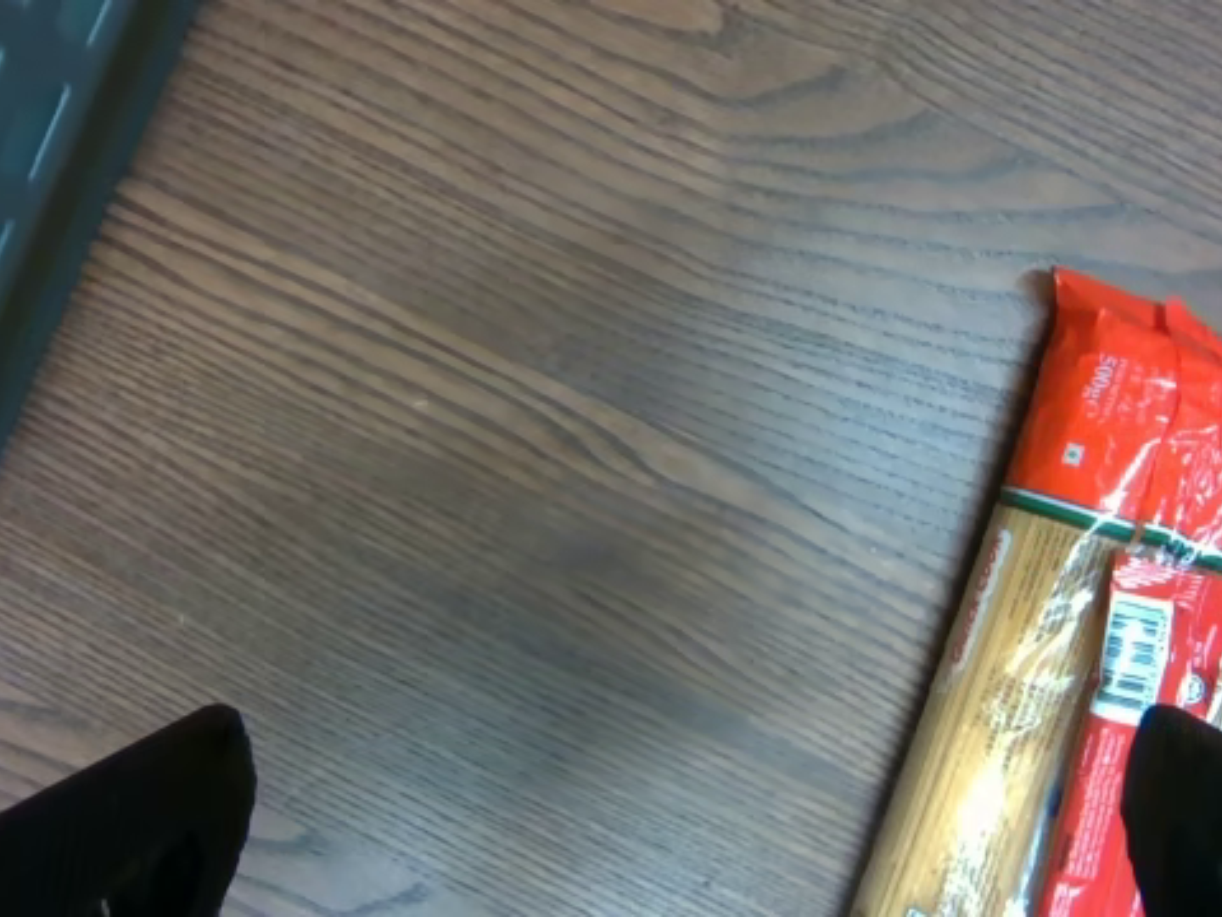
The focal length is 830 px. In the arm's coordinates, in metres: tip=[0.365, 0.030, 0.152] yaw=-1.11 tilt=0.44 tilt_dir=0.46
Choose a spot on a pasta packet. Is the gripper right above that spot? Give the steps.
Pasta packet: at (1172, 454)
Going straight down, the gripper lands at: (674, 560)
Error right in the picture ≈ 0.130 m
Error up in the picture ≈ 0.033 m
Picture right, in the arm's axes = (cos(yaw), sin(yaw)) = (cos(-1.11), sin(-1.11)) = (0.445, -0.896)
Picture up, in the arm's axes = (-sin(yaw), cos(yaw)) = (0.896, 0.445)
Move = error right * picture right + error up * picture up = 0.130 * (0.445, -0.896) + 0.033 * (0.896, 0.445) = (0.087, -0.102) m
New position = tip + move = (0.365, 0.030) + (0.087, -0.102) = (0.452, -0.072) m
Length of the move = sqrt(0.087^2 + (-0.102)^2) = 0.134 m
Lined up (within 0.02 m)? 0.134 >= 0.02, so no
